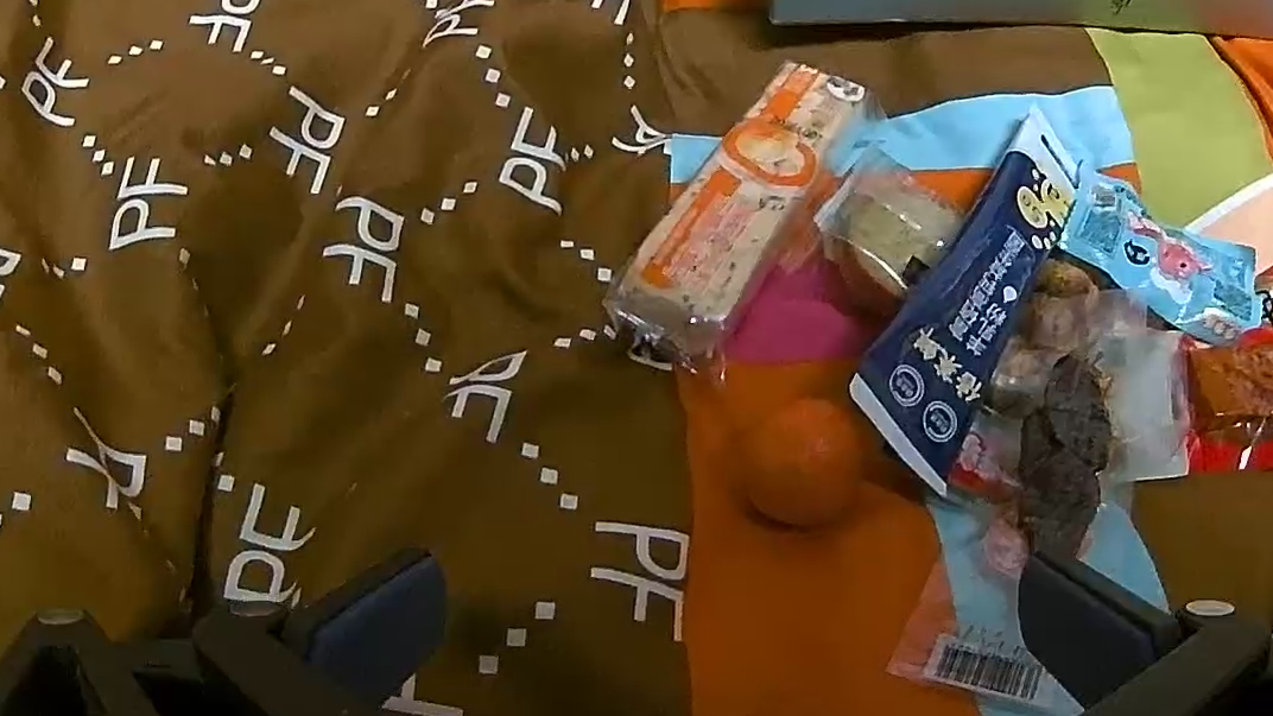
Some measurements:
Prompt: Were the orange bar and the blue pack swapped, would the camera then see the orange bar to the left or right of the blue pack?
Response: right

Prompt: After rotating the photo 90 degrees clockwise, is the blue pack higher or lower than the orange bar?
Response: lower

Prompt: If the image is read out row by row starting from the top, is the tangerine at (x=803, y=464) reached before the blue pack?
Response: no

